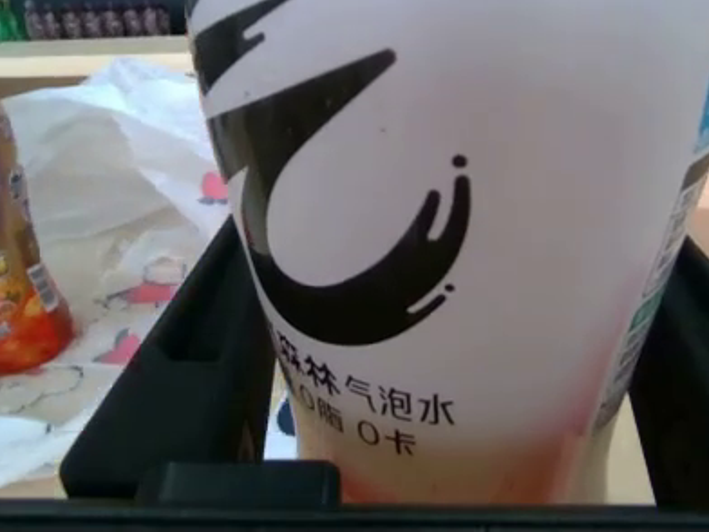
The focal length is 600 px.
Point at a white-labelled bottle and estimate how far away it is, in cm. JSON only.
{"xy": [438, 190], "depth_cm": 6.1}
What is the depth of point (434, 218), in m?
0.062
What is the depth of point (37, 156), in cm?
44.0
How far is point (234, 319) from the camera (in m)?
0.089
